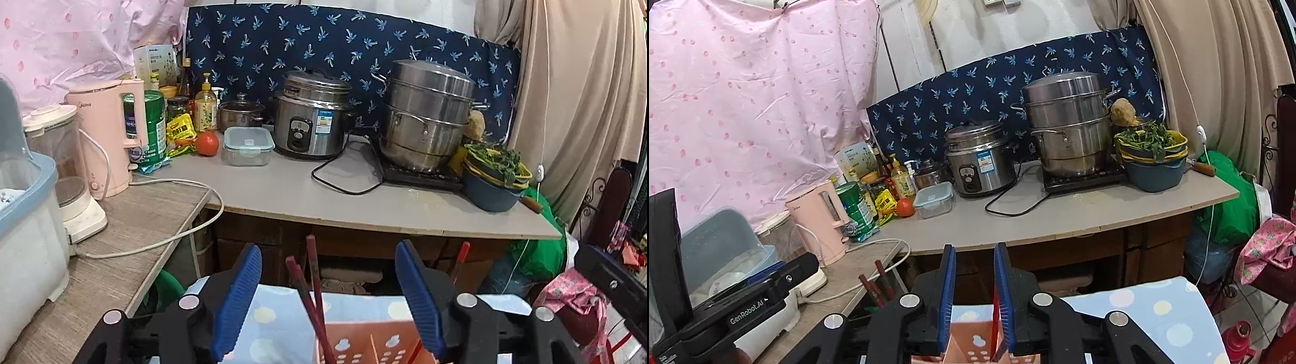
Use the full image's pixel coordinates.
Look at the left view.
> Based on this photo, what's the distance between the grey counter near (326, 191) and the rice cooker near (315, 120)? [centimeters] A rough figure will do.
That's roughly 23 cm.
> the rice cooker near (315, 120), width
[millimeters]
Around 261 mm, I'd say.
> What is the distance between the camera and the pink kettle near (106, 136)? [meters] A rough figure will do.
Estimated at 0.45 m.
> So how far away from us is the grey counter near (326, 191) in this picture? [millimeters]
Looks like 733 mm.
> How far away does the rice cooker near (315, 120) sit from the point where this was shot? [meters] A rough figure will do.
Roughly 0.83 m.
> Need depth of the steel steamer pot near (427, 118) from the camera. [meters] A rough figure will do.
It's about 0.75 m away.
